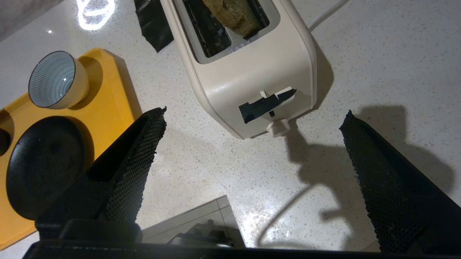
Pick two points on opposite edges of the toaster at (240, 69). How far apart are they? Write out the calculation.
Real size ~ 13.2 cm
Opposite edges: (186, 69), (316, 69)
Size in pixels = 316 - 186 = 130 px
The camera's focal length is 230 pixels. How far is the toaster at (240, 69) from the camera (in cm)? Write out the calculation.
Depth = focal length * real size / size in pixels = 230 * 13.2 / 130 = 23.4 cm
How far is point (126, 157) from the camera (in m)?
0.085
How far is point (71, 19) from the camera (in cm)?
56.4
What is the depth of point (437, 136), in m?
0.310
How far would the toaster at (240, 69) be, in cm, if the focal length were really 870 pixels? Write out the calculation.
Depth = focal length * real size / size in pixels = 870 * 13.2 / 130 = 88.3 cm
